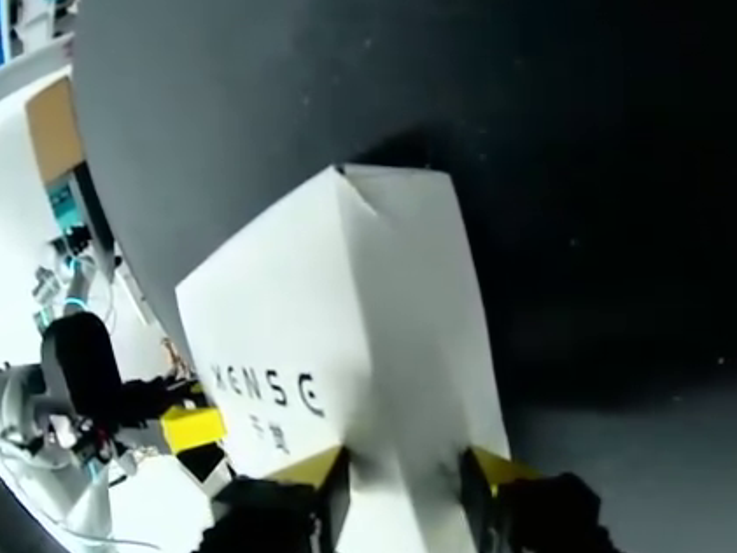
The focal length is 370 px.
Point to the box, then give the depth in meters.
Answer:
(340,335), 0.091 meters

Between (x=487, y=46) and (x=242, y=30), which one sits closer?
(x=487, y=46)

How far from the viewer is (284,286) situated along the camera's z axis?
0.348 feet

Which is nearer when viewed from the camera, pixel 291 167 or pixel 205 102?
pixel 291 167

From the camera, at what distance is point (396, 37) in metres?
0.089

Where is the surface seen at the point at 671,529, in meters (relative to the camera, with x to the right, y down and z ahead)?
(0.138, 0.114, 0.093)

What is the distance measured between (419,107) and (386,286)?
0.053 m

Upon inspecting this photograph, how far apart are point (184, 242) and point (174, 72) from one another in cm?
15.8

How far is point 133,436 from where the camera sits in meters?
0.188

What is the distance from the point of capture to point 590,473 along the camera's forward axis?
0.116m

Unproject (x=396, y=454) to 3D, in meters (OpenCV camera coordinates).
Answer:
(0.007, 0.047, 0.088)

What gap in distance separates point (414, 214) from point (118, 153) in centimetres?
43.7

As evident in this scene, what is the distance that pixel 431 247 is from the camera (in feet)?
0.310

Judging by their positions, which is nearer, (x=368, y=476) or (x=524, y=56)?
(x=524, y=56)

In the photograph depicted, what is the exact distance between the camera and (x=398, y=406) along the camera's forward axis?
88 millimetres

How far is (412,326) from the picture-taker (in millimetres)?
90

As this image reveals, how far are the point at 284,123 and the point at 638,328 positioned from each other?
14.5 cm

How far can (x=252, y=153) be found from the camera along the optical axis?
0.536ft
